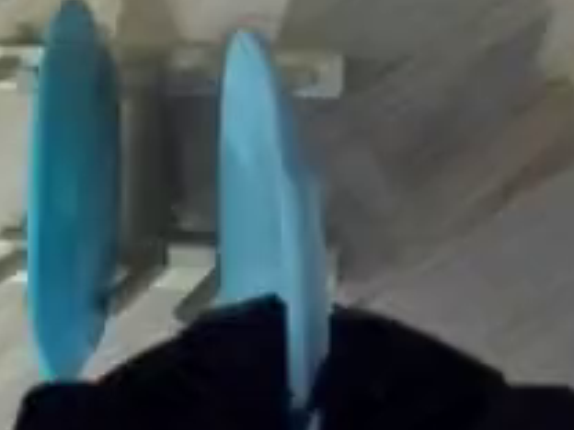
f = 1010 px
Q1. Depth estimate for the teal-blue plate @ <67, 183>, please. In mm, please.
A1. 250 mm.

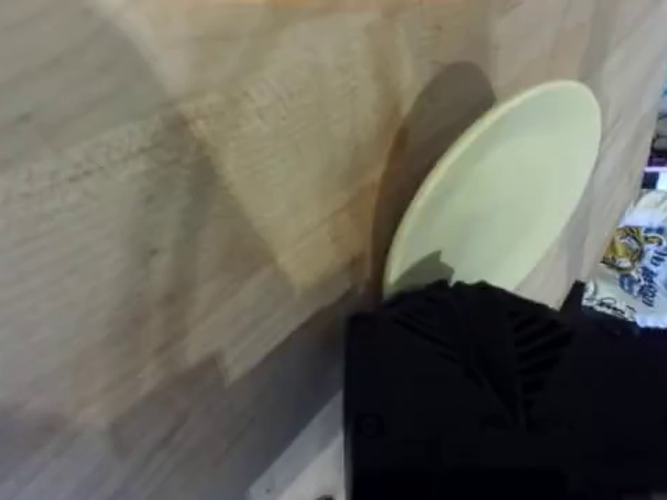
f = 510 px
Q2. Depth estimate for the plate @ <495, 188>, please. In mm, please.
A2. 184 mm.

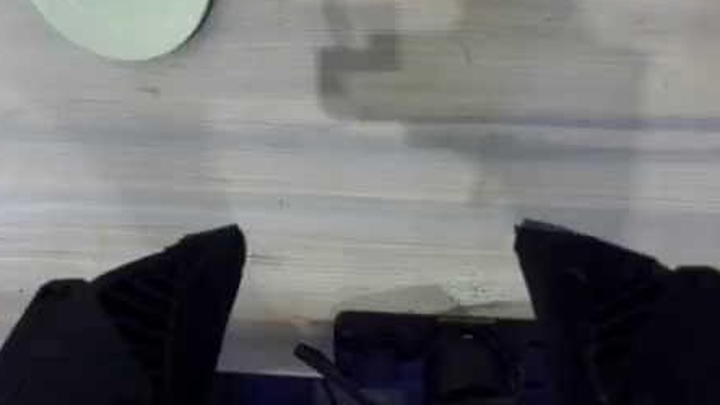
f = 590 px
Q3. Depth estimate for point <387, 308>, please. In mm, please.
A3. 451 mm.

